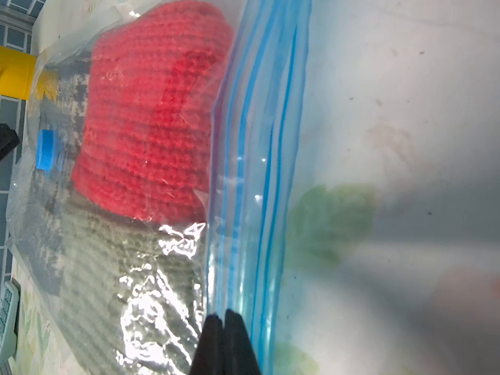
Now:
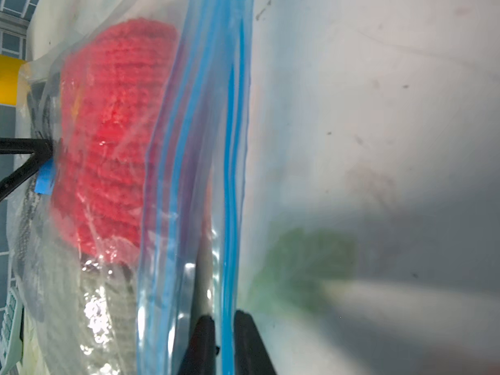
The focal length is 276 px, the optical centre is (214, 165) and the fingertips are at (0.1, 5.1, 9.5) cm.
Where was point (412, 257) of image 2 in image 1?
[428, 200]
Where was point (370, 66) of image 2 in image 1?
[389, 37]
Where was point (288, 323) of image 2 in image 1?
[309, 273]
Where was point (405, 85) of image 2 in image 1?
[421, 51]
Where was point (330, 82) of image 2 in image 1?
[352, 54]
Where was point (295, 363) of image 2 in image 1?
[316, 309]
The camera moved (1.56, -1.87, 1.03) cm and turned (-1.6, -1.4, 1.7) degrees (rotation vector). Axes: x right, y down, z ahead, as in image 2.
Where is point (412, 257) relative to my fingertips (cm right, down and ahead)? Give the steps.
In image 1: (428, 200)
Lens distortion: small
Corrected for the turn = (428, 200) rotated by (1.6, 1.4, -1.7) degrees = (439, 186)
Disparity in y = 186 − 257 = -71 px
Pixels from centre = 186 − 165 = 21 px
Depth = (focal length × move down − pixels from centre × move ahead) / disparity = (276 × (-1.87) − 21 × 1.03) / (-71) = (-516.12 − 21.63) / (-71) = -537.75 / (-71) = 7.6 cm
Right of the camera ≈ 5.5 cm
Down from the camera ≈ 2.3 cm
From the fingertips = (right, down, depth) − fingertips = (5.5, 2.3, 7.6) − (0.1, 5.1, 9.5) = (5.4, -2.8, -1.9) cm
Between the fingers? no
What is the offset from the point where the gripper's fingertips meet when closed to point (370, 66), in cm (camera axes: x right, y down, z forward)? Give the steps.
In image 1: (389, 37)
Lens distortion: small
Corrected for the turn = (389, 37) rotated by (1.6, 1.4, -1.7) degrees = (397, 20)
Disparity in y = 20 − 66 = -46 px
Pixels from centre = 20 − 165 = -145 px
Depth = (focal length × move down − pixels from centre × move ahead) / disparity = (276 × (-1.87) − (-145) × 1.03) / (-46) = (-516.12 − (-149.35)) / (-46) = -366.77 / (-46) = 8.0 cm
Right of the camera ≈ 4.5 cm
Down from the camera ≈ -2.7 cm
From the fingertips = (right, down, depth) − fingertips = (4.5, -2.7, 8.0) − (0.1, 5.1, 9.5) = (4.4, -7.8, -1.5) cm
Between the fingers? no
